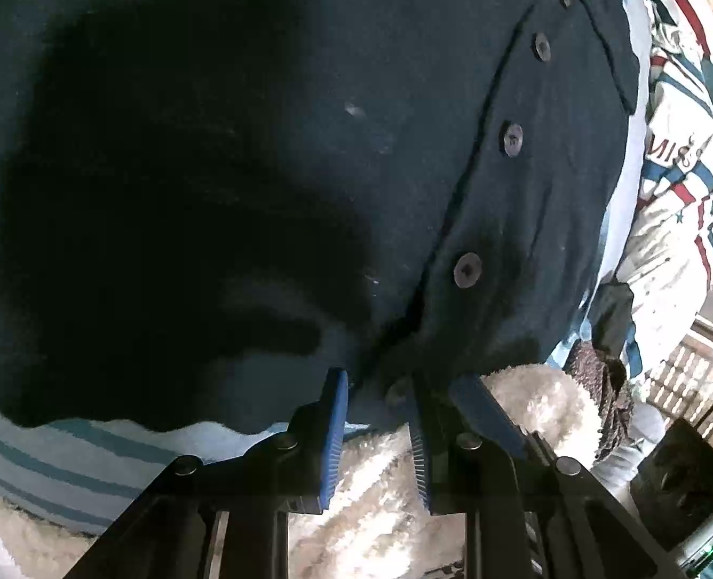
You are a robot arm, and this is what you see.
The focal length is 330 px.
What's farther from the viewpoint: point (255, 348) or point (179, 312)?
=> Point (255, 348) is the farther one.
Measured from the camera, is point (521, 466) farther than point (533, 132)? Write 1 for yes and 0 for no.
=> 0
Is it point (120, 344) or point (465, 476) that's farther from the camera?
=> Probably point (120, 344).
